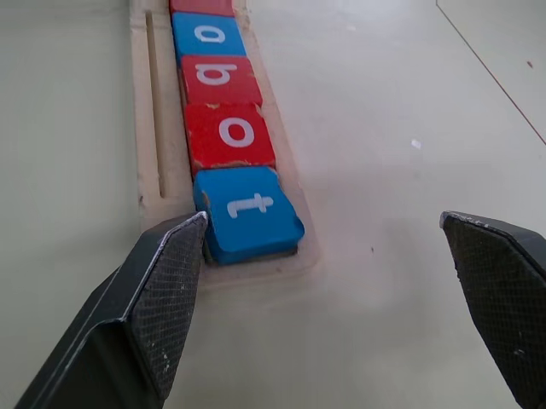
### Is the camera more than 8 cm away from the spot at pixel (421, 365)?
Yes.

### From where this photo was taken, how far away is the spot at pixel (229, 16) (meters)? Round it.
0.16 m.

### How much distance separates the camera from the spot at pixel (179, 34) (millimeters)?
147 mm.

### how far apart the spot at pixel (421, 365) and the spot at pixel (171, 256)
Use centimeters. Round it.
9 cm.

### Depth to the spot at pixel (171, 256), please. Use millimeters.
74 mm.

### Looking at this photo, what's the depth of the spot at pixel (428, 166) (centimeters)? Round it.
16 cm.

